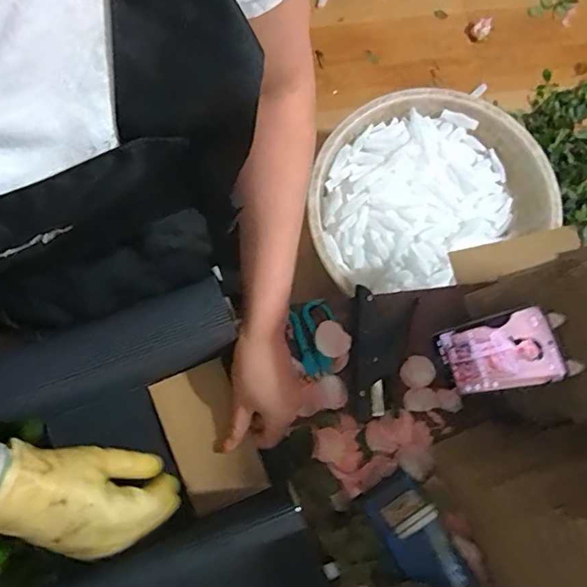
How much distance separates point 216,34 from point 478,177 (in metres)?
1.154

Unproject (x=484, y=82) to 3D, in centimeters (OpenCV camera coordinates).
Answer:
(60.9, -67.2, 163.0)

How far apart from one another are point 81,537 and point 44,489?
51mm

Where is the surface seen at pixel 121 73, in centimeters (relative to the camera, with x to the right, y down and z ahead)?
(-7.4, -9.5, 21.9)

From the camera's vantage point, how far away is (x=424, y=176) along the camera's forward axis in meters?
1.203

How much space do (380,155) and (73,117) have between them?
1063 millimetres

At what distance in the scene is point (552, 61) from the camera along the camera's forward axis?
1669mm

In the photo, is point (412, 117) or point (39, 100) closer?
point (39, 100)

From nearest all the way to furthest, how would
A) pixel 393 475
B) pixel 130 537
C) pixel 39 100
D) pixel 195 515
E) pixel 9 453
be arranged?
pixel 39 100
pixel 9 453
pixel 130 537
pixel 195 515
pixel 393 475

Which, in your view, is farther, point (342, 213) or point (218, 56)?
point (342, 213)

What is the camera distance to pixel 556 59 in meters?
1.678

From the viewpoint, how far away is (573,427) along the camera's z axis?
19.09 inches

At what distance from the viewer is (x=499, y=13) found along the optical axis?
67.24 inches

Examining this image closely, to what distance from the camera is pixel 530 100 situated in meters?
1.612

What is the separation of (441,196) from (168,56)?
1067 millimetres

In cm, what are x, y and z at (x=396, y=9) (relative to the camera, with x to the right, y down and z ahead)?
(34.2, -94.3, 169.1)

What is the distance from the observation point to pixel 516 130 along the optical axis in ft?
3.847

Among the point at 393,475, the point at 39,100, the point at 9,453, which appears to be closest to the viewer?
the point at 39,100

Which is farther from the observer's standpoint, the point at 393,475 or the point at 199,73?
the point at 393,475

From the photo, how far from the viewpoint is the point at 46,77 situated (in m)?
0.207

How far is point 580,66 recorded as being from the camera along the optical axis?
1.671 metres

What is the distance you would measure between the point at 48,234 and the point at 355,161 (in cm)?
101.1

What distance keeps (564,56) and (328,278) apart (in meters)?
1.239
